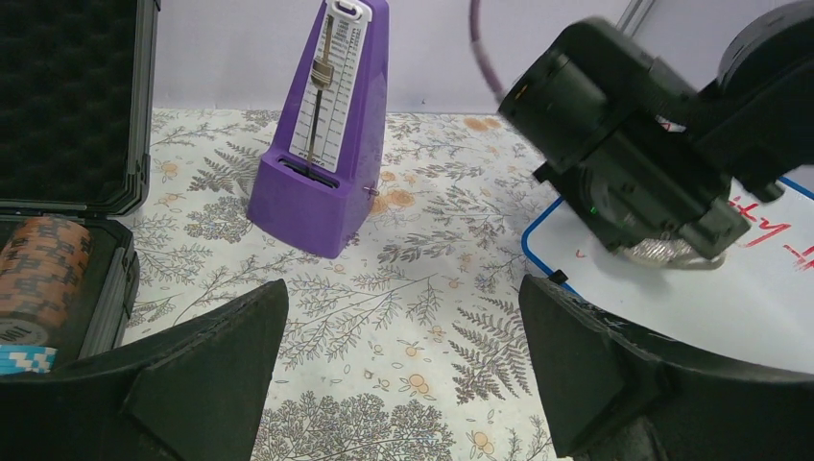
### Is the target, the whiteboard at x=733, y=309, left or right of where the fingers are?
right

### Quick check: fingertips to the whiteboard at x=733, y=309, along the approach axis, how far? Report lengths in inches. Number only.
3.9

